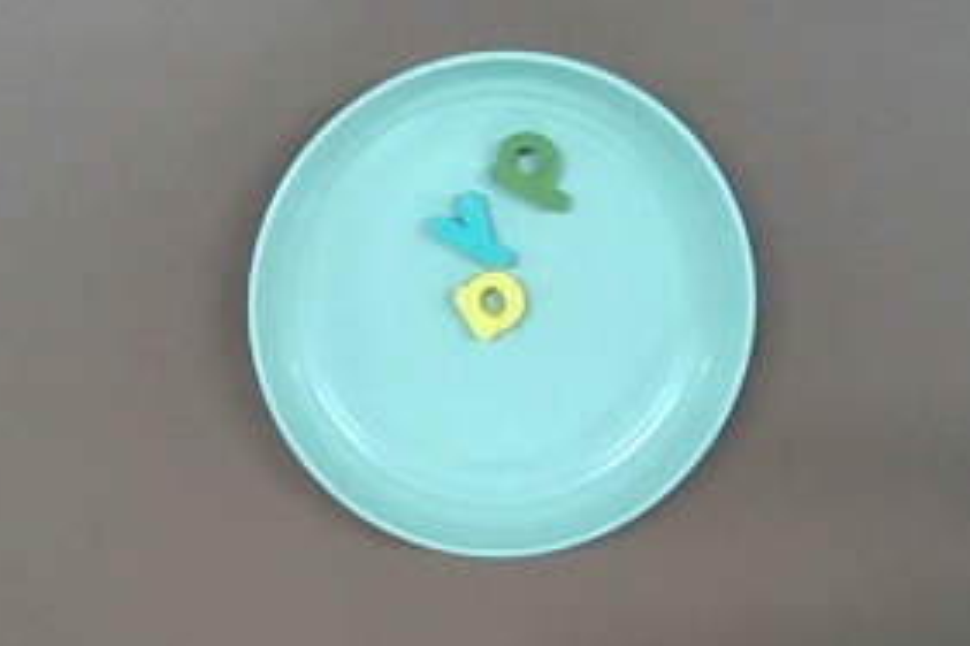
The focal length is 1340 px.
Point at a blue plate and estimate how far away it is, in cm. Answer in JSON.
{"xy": [467, 433], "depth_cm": 56.1}
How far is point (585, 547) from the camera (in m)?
0.575
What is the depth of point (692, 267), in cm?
53.4
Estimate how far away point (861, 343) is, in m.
0.545
